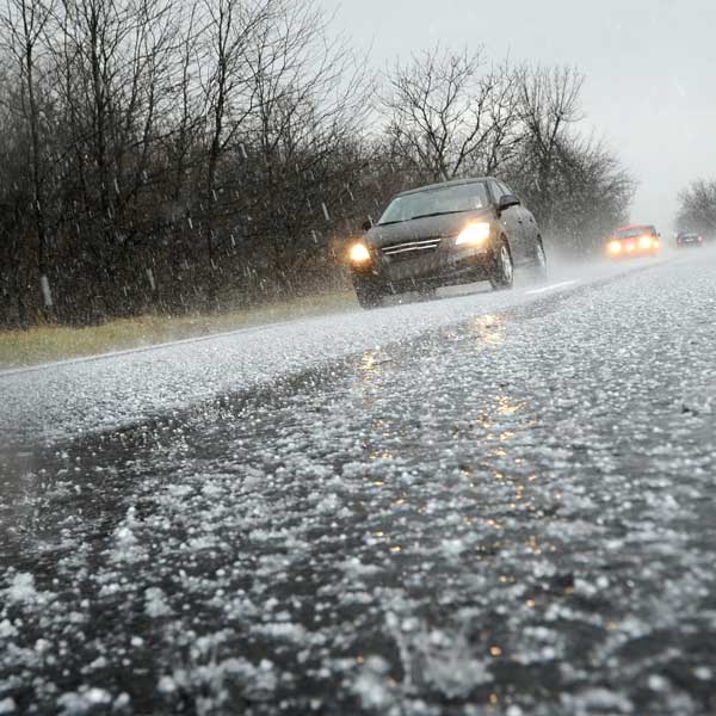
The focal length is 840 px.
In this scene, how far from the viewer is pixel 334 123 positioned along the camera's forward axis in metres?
17.1

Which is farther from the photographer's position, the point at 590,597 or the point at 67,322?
the point at 67,322

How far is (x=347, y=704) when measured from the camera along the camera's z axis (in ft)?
2.97

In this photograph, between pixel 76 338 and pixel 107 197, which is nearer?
pixel 76 338

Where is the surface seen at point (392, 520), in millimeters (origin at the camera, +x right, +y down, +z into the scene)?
(66, 315, 1621)

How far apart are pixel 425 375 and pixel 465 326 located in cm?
228

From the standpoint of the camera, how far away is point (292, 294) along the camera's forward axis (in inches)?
679

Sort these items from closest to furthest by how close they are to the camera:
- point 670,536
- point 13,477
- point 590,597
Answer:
point 590,597 → point 670,536 → point 13,477

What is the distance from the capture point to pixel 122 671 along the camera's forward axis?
1.08 metres

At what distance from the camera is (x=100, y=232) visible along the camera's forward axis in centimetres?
1517

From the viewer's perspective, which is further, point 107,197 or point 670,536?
point 107,197

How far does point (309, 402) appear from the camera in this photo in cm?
344

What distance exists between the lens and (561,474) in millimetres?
1811

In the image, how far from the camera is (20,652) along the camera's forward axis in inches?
47.4

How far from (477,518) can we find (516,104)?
35570 mm

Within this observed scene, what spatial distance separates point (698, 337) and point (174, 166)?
1354 centimetres

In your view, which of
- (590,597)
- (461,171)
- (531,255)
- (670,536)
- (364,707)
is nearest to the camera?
(364,707)

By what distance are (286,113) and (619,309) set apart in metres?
12.7

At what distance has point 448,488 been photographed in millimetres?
1816

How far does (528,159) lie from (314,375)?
40.7 m

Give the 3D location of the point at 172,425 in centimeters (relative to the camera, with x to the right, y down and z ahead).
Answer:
(-74, 27, 335)

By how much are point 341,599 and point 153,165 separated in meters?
15.7

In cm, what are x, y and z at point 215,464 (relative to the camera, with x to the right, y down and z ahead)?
(-42, 31, 244)
